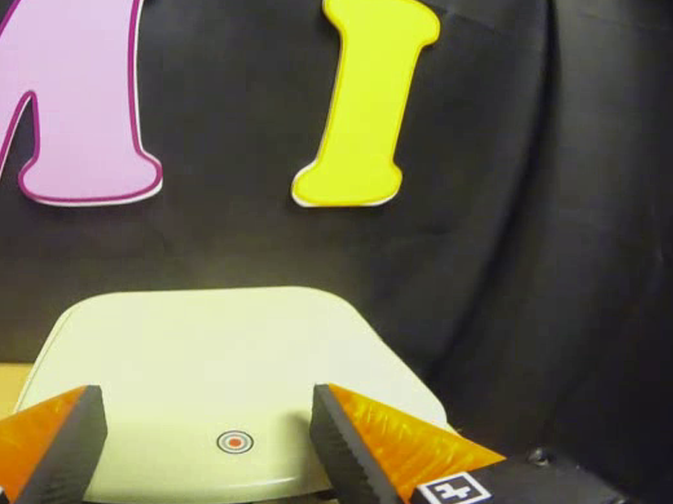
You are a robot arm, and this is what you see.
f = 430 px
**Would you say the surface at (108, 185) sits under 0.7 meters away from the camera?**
Yes.

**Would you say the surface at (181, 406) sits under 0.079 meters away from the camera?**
No.

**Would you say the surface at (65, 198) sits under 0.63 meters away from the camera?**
Yes.

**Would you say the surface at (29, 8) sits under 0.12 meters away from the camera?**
No.

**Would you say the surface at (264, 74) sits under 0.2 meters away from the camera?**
No.

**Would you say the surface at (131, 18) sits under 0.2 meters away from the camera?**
No.

